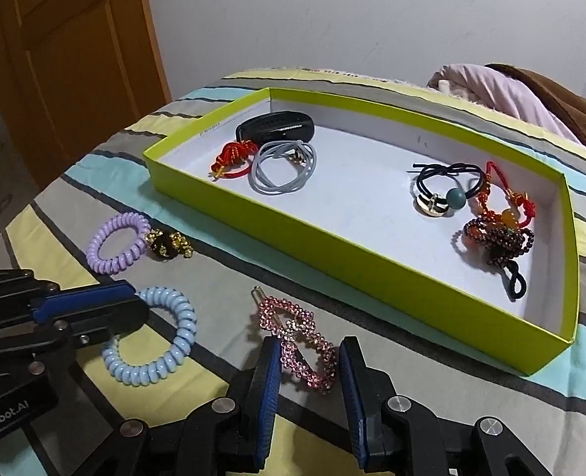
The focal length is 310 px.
Query: What's the depth to the spot at (527,293)? A rough figure will do.
Result: 13cm
Query: depth from camera for the spot at (437,396)
A rough figure will do.
Result: 10cm
Query: the depth at the spot at (484,202)? A rough figure will do.
Result: 17cm
